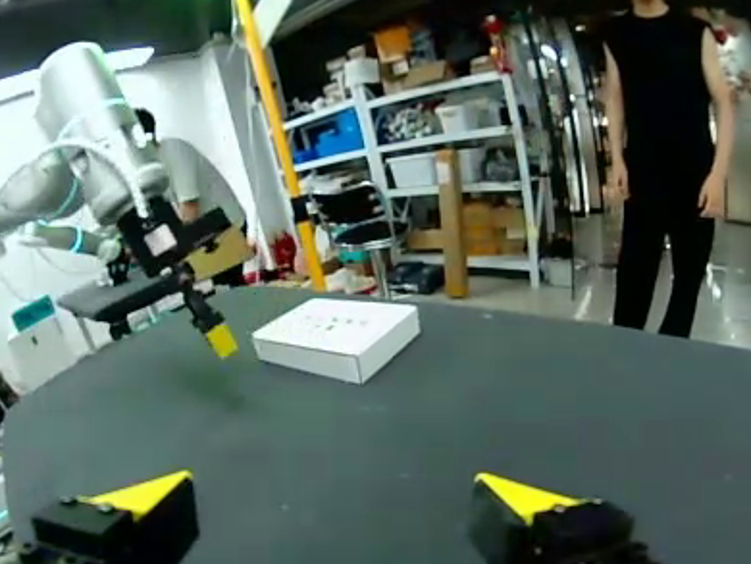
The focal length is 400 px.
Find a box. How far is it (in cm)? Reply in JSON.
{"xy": [337, 333], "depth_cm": 53.0}
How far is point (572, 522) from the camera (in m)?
0.08
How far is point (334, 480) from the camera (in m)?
0.34
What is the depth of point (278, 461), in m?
0.39
